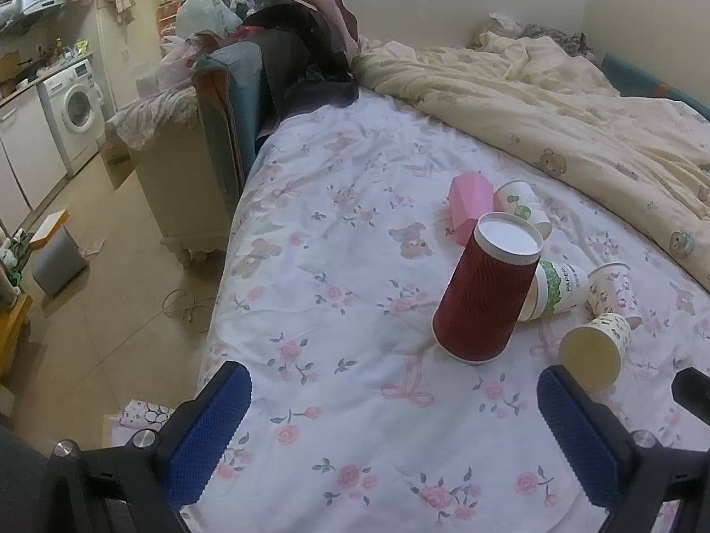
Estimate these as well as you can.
Q: To put the pink kitten-print cup at pixel (x=612, y=292) where the red paper cup at pixel (x=480, y=304) is, should it go right or left in the photo?
A: left
Q: Quick check: is the red paper cup at pixel (x=480, y=304) too wide for fingers that open to 1 inch? True or false?
A: true
